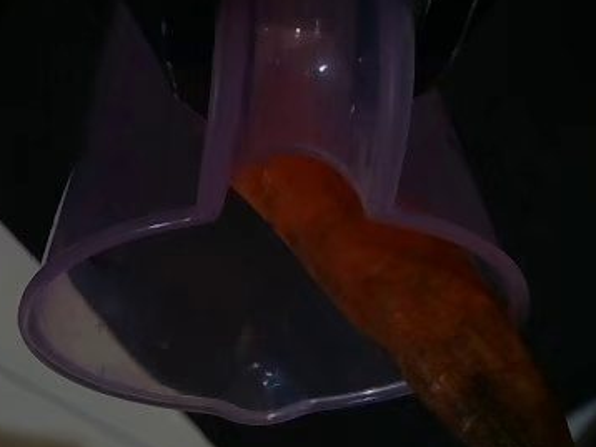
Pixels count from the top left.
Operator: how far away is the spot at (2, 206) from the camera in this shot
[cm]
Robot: 86.3 centimeters
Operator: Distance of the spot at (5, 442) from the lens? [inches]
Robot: 39.2 inches
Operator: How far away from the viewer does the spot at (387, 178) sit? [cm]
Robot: 8.4 centimeters
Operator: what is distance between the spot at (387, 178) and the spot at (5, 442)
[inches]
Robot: 42.4 inches
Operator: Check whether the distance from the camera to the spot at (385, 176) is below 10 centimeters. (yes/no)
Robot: yes
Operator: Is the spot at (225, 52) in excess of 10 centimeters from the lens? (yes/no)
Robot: no
